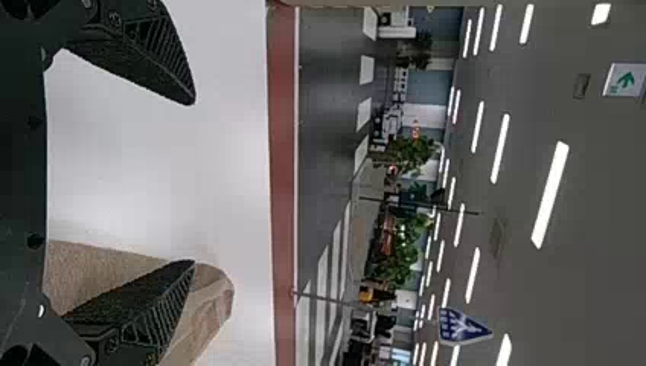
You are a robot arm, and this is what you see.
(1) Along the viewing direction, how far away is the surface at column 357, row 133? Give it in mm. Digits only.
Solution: 6830
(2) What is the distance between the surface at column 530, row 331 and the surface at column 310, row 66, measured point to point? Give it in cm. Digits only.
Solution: 394.5
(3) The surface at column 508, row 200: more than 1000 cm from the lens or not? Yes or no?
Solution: No
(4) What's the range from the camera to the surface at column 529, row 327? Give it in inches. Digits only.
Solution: 152.5
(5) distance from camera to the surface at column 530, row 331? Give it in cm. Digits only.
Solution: 383.0
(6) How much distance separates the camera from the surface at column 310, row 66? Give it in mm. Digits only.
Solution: 3446
